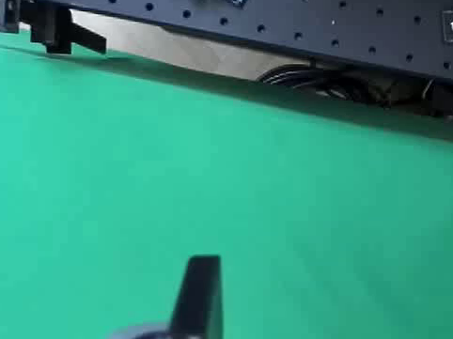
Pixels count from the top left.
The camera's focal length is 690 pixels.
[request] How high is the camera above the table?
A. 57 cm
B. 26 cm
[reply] A
